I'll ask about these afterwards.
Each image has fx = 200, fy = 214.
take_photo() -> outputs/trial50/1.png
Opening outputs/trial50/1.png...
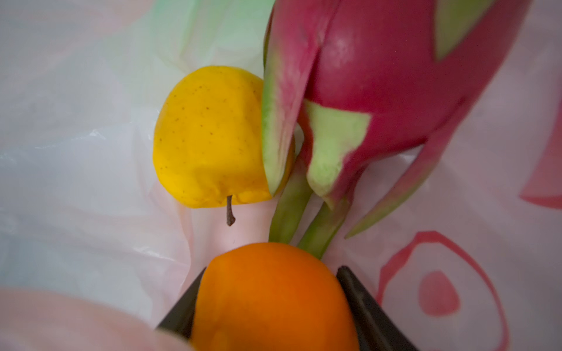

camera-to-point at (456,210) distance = 8.9 cm
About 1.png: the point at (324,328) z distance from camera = 6.1 cm
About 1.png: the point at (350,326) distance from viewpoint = 6.7 cm
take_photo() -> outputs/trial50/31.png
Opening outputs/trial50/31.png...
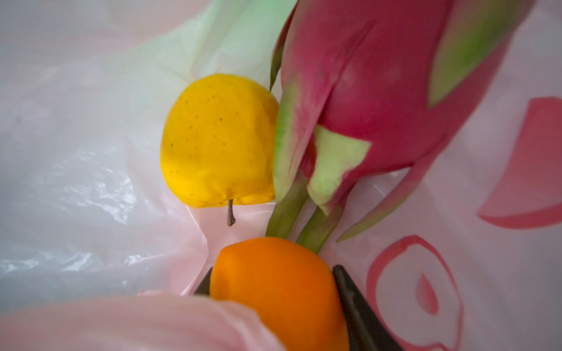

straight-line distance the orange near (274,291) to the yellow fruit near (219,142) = 5.9 cm
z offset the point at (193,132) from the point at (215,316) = 2.1 cm
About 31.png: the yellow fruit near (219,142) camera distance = 8.5 cm
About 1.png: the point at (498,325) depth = 7.8 cm
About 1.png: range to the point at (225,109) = 8.2 cm
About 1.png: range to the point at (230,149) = 8.2 cm
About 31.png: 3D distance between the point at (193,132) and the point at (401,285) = 12.8 cm
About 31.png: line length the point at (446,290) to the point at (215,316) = 11.1 cm
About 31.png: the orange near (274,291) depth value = 7.0 cm
